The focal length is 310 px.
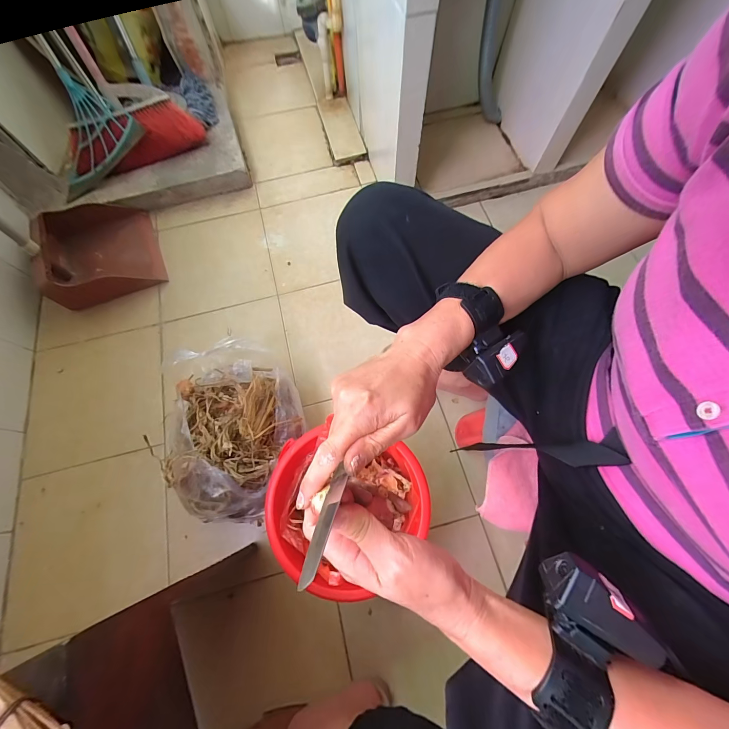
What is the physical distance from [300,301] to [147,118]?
643 mm

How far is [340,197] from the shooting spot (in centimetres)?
89.8

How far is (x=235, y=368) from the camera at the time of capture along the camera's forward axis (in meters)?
0.663

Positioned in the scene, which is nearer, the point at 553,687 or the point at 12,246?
the point at 553,687

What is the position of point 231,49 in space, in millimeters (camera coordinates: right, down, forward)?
(-508, -1204, 1200)

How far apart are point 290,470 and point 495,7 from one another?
1.038m

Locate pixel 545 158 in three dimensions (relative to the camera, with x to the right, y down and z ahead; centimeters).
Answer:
(47.9, -54.6, 83.2)

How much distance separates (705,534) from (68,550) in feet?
3.091

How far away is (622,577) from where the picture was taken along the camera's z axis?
0.283m

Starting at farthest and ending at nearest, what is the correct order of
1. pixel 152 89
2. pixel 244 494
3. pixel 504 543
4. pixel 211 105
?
pixel 211 105 → pixel 152 89 → pixel 504 543 → pixel 244 494

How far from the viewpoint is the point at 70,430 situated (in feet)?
2.271

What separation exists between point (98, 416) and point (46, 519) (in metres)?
0.213

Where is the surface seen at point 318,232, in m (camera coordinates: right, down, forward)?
(-0.125, -0.359, 0.853)

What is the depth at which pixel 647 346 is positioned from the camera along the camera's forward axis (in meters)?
0.200

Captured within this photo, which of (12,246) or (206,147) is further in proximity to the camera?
(206,147)

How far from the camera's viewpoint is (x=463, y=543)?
589mm

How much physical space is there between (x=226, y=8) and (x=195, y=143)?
24.94 inches

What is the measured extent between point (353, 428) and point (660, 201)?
255 millimetres

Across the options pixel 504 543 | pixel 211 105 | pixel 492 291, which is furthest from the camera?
pixel 211 105

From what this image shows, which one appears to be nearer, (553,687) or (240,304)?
(553,687)

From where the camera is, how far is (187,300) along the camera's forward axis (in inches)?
31.60

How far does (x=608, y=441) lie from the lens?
291mm

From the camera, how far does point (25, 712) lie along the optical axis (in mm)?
158
